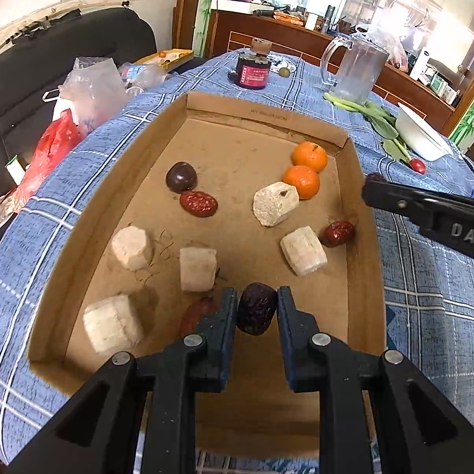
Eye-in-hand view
- Would the claim 'the dark round fruit @ (181, 178) sits to the left of the orange @ (302, 176) from the camera's view' be a mistake?
- No
- If the dark round fruit @ (181, 178) were pushed directly away from the orange @ (302, 176), would it move to the left or right in the image?
- Left
